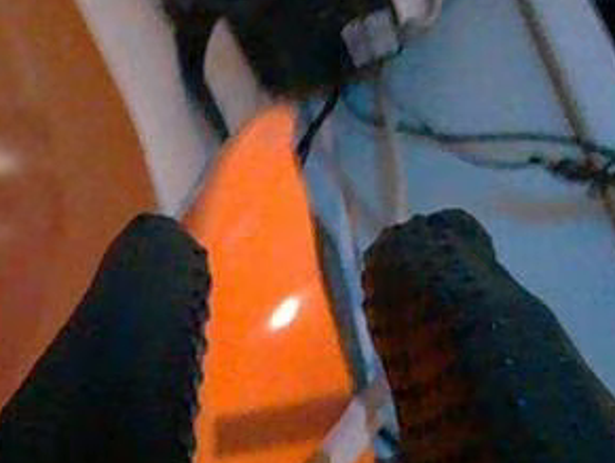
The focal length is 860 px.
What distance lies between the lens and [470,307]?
7.9 cm

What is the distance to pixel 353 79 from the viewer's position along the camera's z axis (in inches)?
24.41

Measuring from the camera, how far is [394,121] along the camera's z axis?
60.7 cm

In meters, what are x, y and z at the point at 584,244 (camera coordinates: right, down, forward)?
(0.163, 0.006, 0.522)

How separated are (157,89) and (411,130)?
0.26m

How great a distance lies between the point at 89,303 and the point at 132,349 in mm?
11

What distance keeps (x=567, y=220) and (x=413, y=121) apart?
5.20 inches

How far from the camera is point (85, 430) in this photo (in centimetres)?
6.5

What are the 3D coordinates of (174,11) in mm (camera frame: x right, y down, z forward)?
(-72, -118, 444)

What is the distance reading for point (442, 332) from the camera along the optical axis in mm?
79

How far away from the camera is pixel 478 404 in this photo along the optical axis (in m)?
0.07

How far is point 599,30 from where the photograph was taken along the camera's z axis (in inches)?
22.92

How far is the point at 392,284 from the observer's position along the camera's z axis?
9.4 centimetres

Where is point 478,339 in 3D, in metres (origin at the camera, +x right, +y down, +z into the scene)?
(0.014, 0.009, 0.075)

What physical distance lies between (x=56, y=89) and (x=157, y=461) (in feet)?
0.72

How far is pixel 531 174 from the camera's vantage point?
1.841 feet
